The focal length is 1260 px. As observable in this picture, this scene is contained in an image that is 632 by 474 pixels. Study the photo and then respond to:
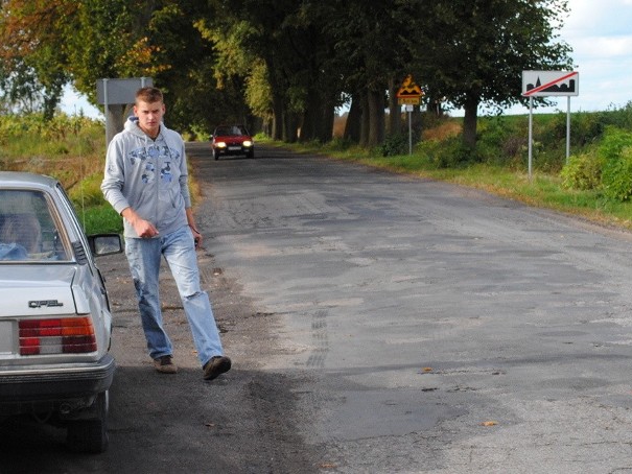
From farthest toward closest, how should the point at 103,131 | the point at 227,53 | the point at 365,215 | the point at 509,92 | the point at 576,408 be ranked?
the point at 227,53 → the point at 103,131 → the point at 509,92 → the point at 365,215 → the point at 576,408

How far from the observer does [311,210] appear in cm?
2337

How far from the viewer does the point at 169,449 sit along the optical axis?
6.59m

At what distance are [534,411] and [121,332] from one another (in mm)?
4520

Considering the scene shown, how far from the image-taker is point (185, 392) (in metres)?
8.10

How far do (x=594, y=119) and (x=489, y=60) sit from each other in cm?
374

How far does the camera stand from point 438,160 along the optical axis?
38.4 meters

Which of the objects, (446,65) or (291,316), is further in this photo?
(446,65)

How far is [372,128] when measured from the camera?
5186cm

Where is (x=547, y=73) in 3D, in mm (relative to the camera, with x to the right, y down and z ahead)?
(5114, -3606, 27918)

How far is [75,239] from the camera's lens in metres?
6.91

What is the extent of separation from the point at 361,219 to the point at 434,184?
35.5 ft

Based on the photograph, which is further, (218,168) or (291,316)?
(218,168)

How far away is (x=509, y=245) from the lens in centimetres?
1678

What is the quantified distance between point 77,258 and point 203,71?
229 ft

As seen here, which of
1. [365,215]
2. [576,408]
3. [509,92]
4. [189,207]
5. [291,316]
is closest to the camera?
[576,408]

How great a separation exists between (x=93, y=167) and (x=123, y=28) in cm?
404

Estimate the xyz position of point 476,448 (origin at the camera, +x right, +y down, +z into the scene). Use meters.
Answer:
(0.82, 1.08, 6.45)

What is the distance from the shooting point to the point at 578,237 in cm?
1799

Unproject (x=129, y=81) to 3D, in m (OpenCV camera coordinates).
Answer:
(-3.66, -3.04, 24.75)

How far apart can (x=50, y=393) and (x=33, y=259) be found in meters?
1.02

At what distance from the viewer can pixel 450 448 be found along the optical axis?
6473mm

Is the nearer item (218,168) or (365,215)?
(365,215)
